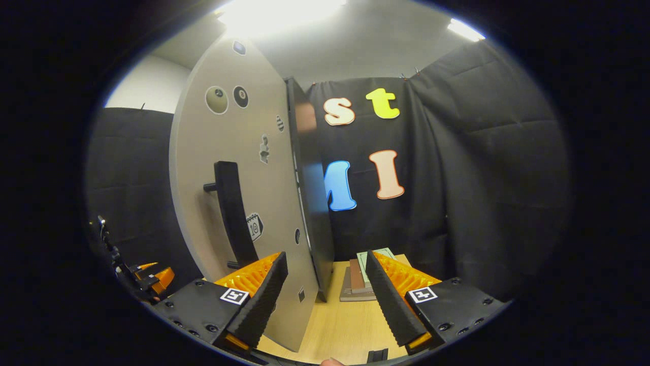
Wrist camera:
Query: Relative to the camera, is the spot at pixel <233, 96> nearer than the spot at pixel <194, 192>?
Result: no
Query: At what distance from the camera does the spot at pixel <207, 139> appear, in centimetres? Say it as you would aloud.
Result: thirteen centimetres
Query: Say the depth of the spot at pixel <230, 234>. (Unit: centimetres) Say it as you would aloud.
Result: eleven centimetres
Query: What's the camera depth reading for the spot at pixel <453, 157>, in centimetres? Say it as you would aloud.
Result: fifty-nine centimetres
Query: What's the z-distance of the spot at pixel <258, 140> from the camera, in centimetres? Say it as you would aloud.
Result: twenty-four centimetres
